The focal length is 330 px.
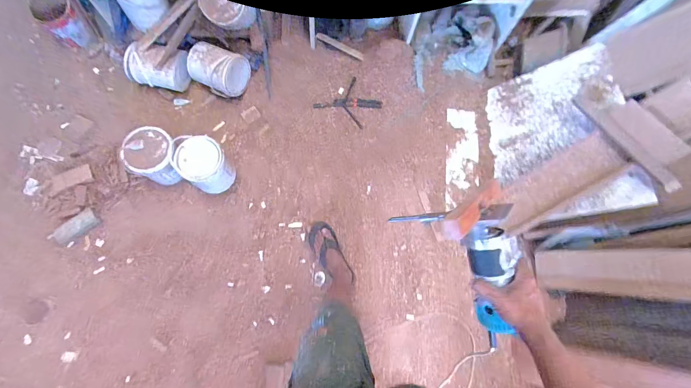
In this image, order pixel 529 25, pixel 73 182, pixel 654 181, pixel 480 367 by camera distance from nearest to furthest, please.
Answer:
pixel 654 181, pixel 480 367, pixel 73 182, pixel 529 25

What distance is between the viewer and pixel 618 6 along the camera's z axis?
165.8cm

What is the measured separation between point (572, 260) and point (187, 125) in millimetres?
1857

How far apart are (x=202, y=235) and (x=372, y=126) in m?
0.947

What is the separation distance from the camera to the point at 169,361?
1336 mm

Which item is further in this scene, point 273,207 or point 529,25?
point 529,25

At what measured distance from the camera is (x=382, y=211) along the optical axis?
149.0cm

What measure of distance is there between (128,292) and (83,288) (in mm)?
193

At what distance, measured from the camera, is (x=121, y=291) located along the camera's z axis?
1.411m

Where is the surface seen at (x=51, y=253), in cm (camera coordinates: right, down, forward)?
(-123.6, 24.9, 138.7)

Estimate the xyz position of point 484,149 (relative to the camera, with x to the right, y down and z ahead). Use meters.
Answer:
(0.683, -0.220, 1.623)

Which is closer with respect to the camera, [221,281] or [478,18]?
[221,281]

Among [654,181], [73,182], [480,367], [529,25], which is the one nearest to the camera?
[654,181]

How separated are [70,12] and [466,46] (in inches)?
80.45

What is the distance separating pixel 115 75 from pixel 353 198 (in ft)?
4.793

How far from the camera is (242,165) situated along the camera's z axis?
1.579 m

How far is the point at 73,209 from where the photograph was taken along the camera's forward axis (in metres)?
1.504

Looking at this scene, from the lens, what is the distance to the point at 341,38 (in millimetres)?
1654

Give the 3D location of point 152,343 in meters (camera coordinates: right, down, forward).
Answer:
(-0.792, 0.615, 1.357)

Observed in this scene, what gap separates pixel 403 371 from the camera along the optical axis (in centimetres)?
129.9

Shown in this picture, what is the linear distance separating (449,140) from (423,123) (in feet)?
0.508

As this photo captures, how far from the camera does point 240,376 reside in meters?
1.302

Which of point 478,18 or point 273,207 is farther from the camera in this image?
point 478,18
